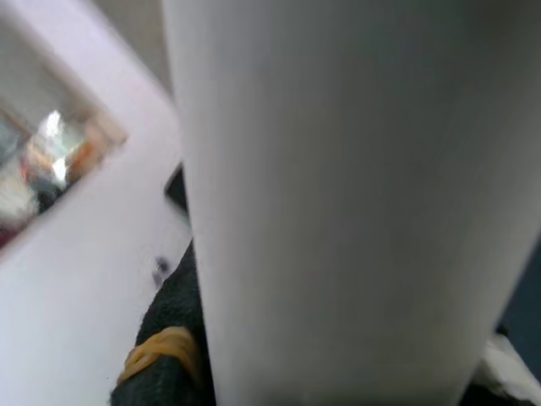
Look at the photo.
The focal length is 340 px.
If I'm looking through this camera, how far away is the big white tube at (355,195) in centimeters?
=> 4.4 cm
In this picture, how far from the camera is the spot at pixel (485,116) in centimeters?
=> 4.1 cm
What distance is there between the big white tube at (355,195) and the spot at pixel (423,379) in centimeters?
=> 4.3 cm
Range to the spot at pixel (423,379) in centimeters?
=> 6.4 cm
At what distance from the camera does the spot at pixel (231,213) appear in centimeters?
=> 5.2 cm
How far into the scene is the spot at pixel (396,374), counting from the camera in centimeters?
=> 6.2 cm
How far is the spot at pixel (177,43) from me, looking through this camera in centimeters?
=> 4.7 cm
